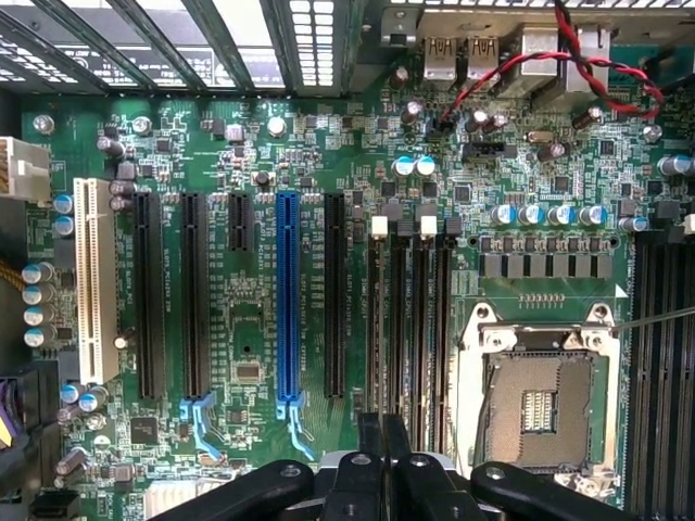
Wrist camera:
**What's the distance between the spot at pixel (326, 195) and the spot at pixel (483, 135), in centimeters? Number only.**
7.6

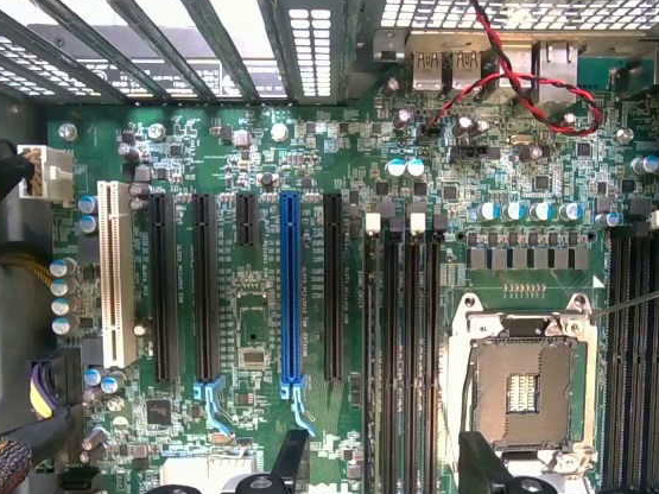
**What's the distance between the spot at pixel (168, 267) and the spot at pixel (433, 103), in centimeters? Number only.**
15.1

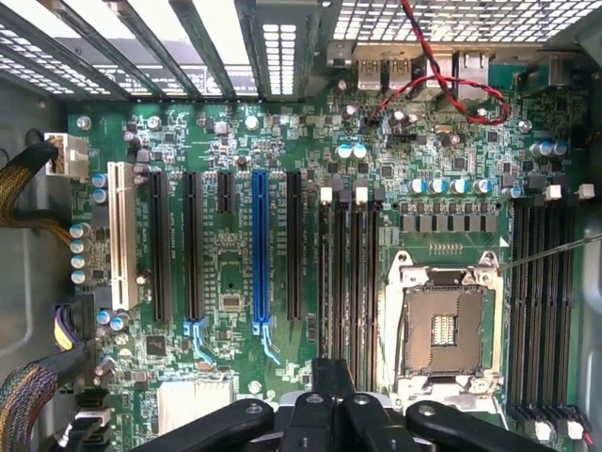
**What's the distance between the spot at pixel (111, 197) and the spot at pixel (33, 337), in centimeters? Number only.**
8.7

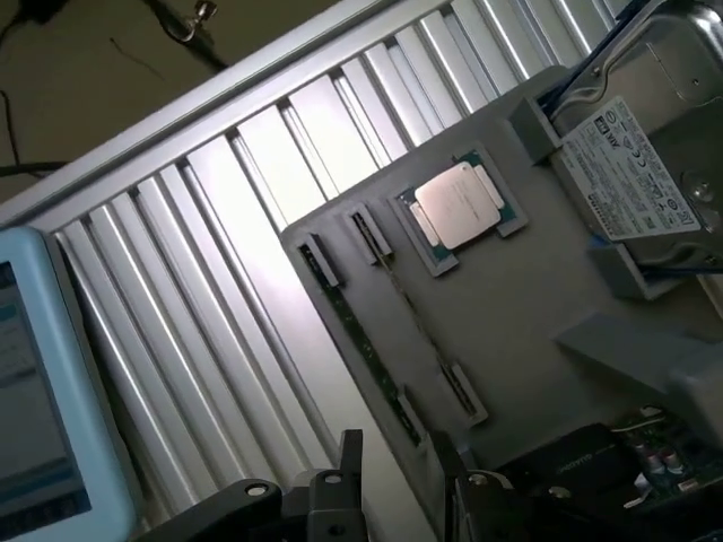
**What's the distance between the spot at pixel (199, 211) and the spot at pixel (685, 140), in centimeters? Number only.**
26.6

